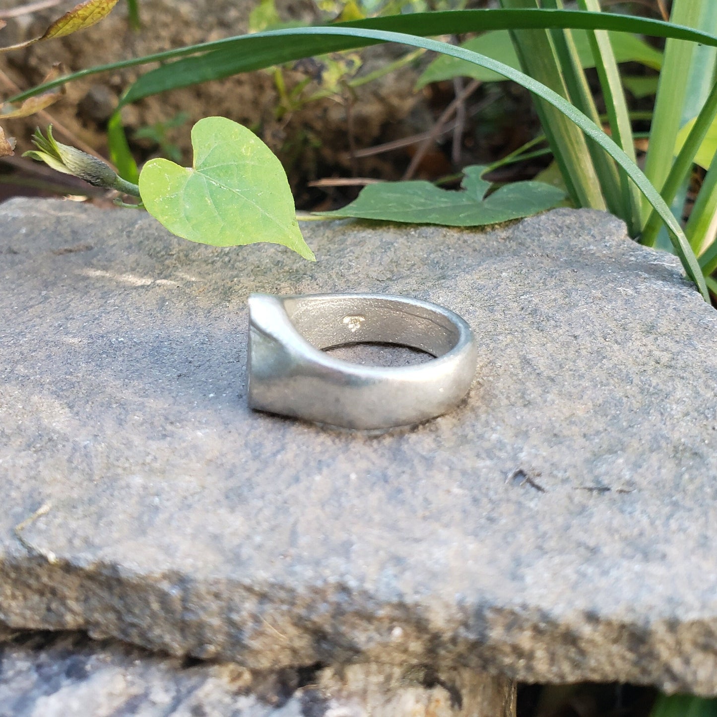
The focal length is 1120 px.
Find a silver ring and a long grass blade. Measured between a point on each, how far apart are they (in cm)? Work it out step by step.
Silver ring: pixel (346, 382), depth ≈ 12.0 cm
Long grass blade: pixel (553, 101), depth ≈ 14.2 cm
Gap in the image plane ≈ 4.4 cm
Depth gap = 14.2 − 12.0 = 2.2 cm
Straight-line distance = √(gap in the image plane² + depth gap²) = √(4.4² + 2.2²) = 4.9 cm
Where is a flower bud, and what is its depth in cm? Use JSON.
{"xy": [72, 161], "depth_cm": 14.8}
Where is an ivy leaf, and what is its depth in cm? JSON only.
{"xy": [452, 202], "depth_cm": 17.2}
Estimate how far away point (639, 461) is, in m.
0.120
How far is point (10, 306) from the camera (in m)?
0.153
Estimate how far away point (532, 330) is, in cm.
14.2
